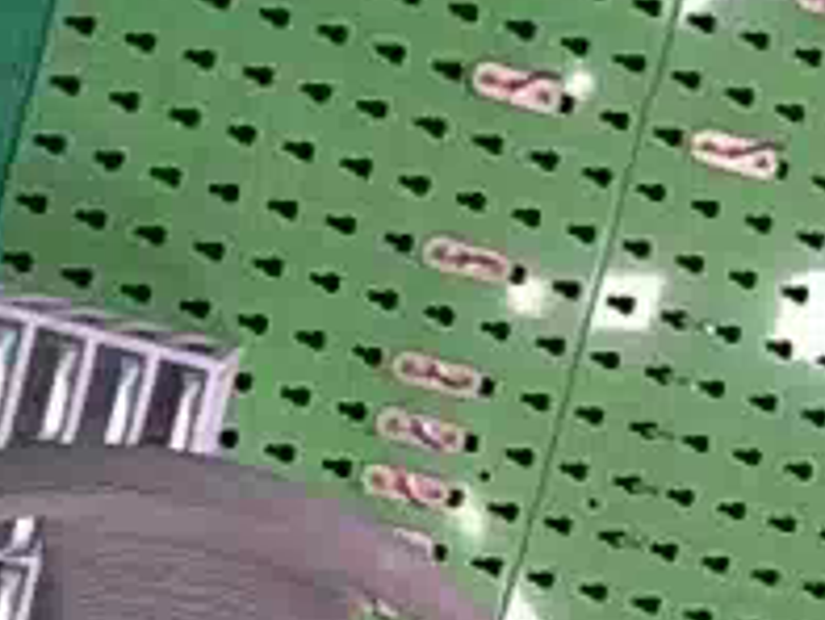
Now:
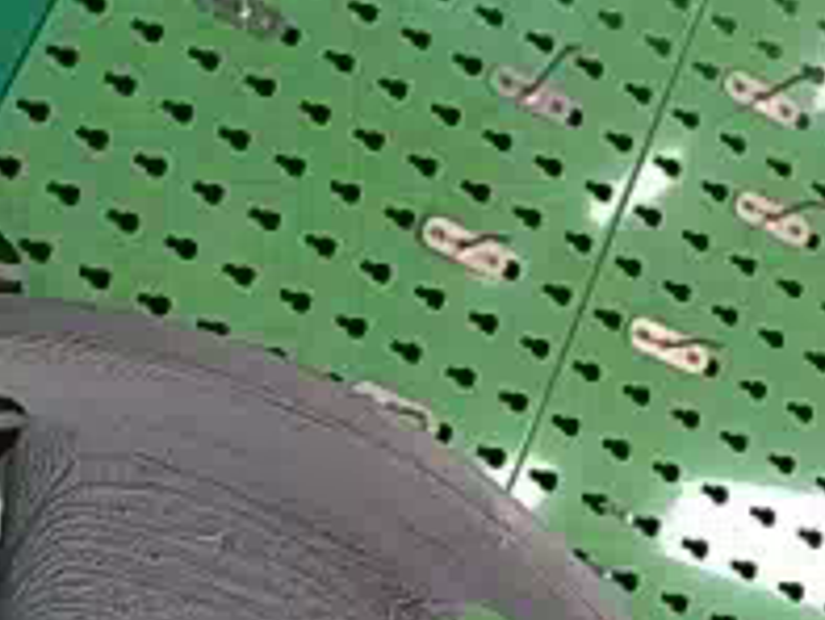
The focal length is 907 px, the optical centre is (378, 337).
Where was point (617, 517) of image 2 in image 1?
[697, 329]
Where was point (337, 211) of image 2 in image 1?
[385, 73]
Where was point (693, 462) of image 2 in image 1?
[769, 266]
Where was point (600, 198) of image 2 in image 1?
[650, 13]
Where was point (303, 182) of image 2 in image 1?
[348, 49]
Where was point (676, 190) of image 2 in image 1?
out of view
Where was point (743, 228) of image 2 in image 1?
[805, 18]
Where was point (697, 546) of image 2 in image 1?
[781, 347]
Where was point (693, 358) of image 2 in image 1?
[761, 162]
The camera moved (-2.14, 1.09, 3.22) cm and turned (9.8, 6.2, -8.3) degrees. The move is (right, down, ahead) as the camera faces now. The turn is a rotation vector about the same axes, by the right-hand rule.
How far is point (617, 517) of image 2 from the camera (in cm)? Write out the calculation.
Same point in image 1: (697, 329)
Lens distortion: small
With the camera's turn undone = (697, 329) rotated by (-9.8, -6.2, 8.3) degrees = (582, 522)
Shift in x = 582 - 617 = -35 px
Pixels from centre = 582 - 378 = 204 px
Depth = (focal length · move right - pixels from centre · move ahead) / shift = (907 · (-2.14) - 204 · 3.22) / (-35) = (-1940.98 - 656.88) / (-35) = -2597.86 / (-35) = 74.2 cm
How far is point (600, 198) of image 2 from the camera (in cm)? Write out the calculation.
Same point in image 1: (650, 13)
Lens distortion: small
With the camera's turn undone = (650, 13) rotated by (-9.8, -6.2, 8.3) degrees = (567, 218)
Shift in x = 567 - 600 = -33 px
Pixels from centre = 567 - 378 = 189 px
Depth = (focal length · move right - pixels from centre · move ahead) / shift = (907 · (-2.14) - 189 · 3.22) / (-33) = (-1940.98 - 608.58) / (-33) = -2549.56 / (-33) = 77.3 cm
